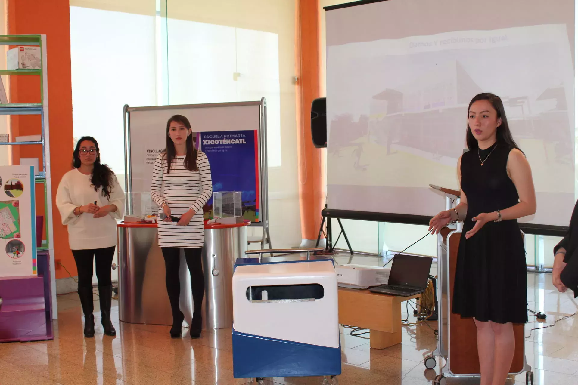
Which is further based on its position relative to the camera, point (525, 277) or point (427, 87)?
point (427, 87)

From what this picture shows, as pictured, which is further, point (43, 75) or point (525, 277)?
point (43, 75)

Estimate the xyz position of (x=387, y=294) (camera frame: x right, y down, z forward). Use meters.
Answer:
(0.60, 0.62, 3.38)

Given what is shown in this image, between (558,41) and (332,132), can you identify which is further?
(332,132)

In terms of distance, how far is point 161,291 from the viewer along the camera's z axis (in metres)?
4.19

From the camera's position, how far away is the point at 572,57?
3.36m

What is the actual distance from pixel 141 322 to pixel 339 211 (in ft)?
5.90

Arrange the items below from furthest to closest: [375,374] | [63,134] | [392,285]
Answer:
[63,134] → [392,285] → [375,374]

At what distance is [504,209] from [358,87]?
228 centimetres

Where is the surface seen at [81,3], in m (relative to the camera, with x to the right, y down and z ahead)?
(-2.17, -1.98, 5.79)

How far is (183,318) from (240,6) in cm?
483

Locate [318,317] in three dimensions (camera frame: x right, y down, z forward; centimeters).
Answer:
(13, 54, 239)

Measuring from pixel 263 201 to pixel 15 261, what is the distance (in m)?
1.98

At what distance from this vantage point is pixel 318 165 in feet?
25.6

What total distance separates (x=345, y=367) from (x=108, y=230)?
188 centimetres

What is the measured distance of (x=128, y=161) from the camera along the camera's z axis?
17.0ft

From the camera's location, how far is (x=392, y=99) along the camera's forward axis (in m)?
4.24

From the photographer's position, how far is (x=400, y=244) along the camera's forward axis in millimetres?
7355

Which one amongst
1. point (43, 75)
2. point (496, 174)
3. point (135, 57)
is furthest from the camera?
point (135, 57)

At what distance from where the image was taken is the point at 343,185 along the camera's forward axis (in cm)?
456

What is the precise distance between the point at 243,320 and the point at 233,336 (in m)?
0.08

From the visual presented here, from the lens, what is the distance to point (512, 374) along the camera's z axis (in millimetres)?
2871

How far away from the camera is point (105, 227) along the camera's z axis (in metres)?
3.85
